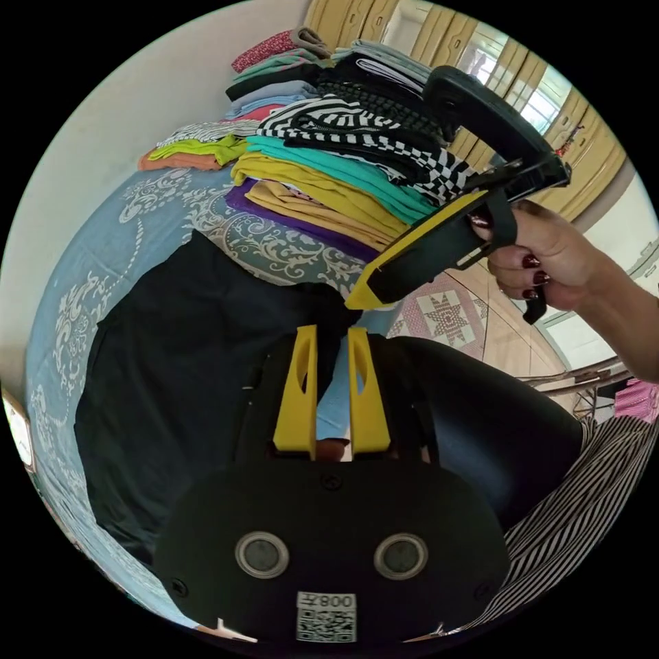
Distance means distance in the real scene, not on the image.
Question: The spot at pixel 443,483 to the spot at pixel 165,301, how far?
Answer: 336 mm

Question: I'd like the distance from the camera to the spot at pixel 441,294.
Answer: 1061 mm

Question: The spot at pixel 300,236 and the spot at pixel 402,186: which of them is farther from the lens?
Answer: the spot at pixel 300,236

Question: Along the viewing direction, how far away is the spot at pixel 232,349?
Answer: 213 mm

